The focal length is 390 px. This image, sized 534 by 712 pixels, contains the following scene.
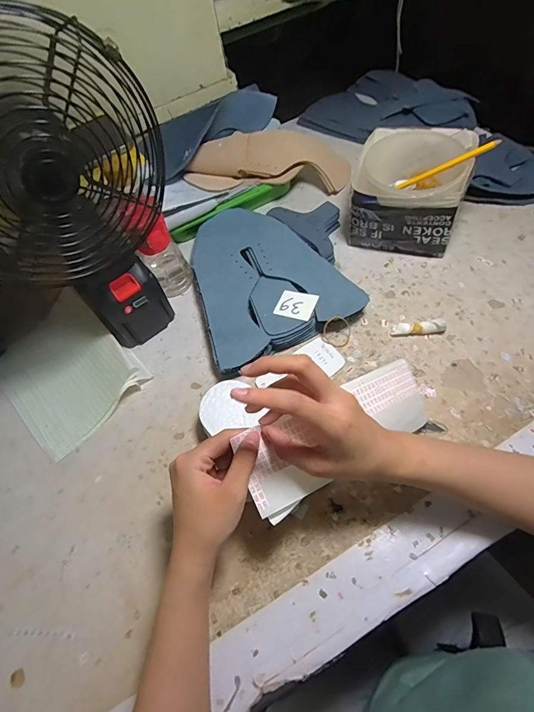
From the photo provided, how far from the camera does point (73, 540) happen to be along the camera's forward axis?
40.0cm

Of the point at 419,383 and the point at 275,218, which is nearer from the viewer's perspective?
the point at 419,383

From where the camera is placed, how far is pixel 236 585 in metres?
0.358

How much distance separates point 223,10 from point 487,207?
24.58 inches

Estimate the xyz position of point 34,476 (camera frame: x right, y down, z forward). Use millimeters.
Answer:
(-263, 136, 439)

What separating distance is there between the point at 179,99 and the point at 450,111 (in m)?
0.440

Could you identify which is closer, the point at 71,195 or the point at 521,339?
the point at 71,195

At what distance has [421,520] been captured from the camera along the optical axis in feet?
1.204

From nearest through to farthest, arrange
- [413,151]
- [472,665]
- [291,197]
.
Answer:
[472,665], [413,151], [291,197]

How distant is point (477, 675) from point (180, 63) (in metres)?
0.804

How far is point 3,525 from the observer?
41.5 cm

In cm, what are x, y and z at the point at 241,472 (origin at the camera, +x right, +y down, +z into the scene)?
(-2.0, 9.2, 30.5)

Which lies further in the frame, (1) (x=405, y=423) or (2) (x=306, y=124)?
(2) (x=306, y=124)

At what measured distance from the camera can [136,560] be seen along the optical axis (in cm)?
38.1

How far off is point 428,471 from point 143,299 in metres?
0.356

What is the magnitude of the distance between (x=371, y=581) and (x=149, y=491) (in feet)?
0.773

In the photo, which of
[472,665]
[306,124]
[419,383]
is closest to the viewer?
[472,665]

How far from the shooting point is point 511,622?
473 millimetres

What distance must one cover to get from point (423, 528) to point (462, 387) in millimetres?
159

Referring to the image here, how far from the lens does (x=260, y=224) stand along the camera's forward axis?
560 millimetres

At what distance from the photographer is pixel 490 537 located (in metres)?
0.350

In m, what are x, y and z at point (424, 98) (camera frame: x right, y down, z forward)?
(0.266, -0.436, 0.656)

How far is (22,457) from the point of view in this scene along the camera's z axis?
1.486 ft
